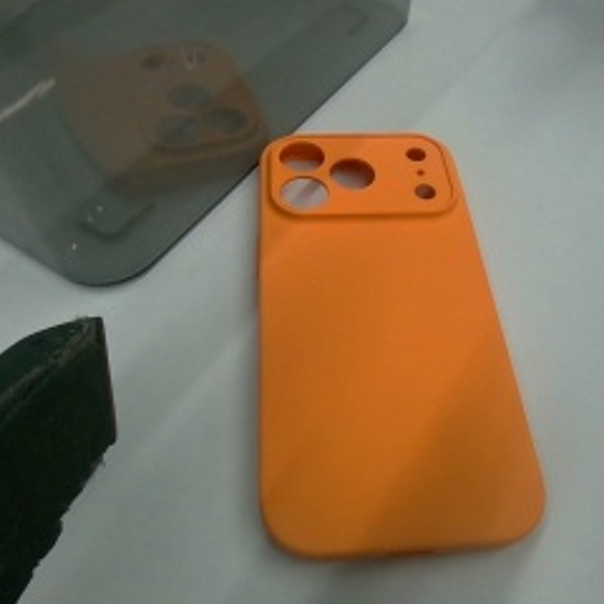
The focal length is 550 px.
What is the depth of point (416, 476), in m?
0.14
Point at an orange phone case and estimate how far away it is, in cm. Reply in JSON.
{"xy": [401, 471], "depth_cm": 14.4}
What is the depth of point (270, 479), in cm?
14.2
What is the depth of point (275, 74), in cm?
21.4
